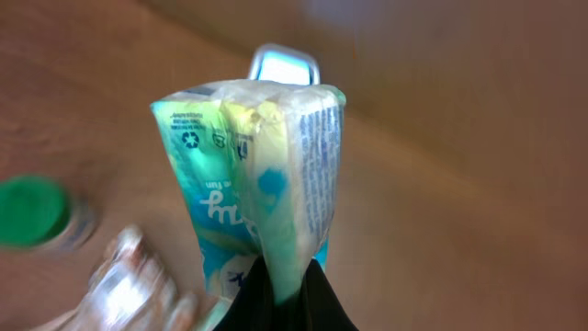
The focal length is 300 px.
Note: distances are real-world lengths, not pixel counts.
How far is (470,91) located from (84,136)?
1.630ft

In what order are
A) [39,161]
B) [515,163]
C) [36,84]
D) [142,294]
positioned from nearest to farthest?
[142,294], [39,161], [36,84], [515,163]

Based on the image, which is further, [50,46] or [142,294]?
[50,46]

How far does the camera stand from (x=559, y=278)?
44.8 cm

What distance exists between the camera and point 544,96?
1.074 feet

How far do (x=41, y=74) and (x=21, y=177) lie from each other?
0.151 m

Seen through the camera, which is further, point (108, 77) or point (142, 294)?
point (108, 77)

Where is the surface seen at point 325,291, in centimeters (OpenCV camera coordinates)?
(0.8, 3.0, 7.0)

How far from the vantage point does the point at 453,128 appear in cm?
43.0

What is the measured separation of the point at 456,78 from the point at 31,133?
0.537m

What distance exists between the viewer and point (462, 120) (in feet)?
1.347

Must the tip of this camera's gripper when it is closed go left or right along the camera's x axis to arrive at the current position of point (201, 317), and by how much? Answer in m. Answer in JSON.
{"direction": "left", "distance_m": 0.104}

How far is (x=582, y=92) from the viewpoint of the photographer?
0.307m

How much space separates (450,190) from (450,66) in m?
0.206

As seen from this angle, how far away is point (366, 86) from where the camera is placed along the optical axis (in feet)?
1.425

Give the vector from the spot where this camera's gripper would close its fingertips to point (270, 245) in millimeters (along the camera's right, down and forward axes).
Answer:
(-5, -14, -19)

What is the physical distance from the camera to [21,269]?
329mm

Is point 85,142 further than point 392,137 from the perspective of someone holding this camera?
No

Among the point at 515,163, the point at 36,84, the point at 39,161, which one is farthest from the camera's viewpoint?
the point at 515,163

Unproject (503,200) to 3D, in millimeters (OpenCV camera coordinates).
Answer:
(342, 59, 477)

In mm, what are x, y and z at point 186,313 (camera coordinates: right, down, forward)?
(-113, 159, 317)

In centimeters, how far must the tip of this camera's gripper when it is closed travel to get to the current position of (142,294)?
27.8

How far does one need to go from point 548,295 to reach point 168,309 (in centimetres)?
52.2

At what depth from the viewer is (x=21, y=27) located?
42.7 cm

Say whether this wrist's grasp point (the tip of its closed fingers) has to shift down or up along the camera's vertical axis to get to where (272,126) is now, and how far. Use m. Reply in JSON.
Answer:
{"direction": "up", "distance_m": 0.043}

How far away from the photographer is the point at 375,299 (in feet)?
1.270

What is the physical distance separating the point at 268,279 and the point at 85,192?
383 millimetres
